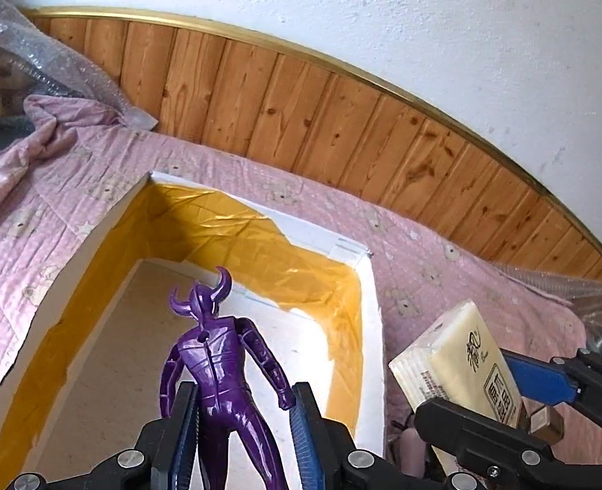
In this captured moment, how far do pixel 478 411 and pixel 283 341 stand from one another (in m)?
0.28

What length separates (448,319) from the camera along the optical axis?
5.33 inches

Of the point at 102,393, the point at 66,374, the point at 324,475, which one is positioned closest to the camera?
the point at 324,475

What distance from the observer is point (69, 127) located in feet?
1.64

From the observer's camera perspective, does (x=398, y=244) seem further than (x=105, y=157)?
Yes

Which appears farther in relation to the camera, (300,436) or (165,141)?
(165,141)

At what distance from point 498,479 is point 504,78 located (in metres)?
0.66

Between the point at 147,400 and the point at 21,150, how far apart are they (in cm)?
40.9

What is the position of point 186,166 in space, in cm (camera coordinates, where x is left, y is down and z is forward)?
(18.1, -13.2, 54.3)

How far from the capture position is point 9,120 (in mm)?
478

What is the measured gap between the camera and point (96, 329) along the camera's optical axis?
0.884ft

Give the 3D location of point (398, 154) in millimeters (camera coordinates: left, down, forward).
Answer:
(-185, -171, 628)

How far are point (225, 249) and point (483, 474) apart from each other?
306 millimetres

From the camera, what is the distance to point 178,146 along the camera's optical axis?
0.59 meters

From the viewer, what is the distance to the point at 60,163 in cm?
43.4

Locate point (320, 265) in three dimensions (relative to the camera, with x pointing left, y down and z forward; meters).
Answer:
(-0.019, 0.020, 0.352)

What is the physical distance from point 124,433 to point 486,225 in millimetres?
750

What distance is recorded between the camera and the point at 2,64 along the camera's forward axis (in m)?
0.41

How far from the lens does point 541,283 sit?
0.75 m

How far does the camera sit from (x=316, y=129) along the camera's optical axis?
61.1 centimetres

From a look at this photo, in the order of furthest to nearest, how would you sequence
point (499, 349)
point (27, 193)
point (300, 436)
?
point (27, 193), point (499, 349), point (300, 436)

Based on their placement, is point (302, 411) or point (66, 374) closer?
point (302, 411)

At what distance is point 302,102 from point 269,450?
57.9 cm
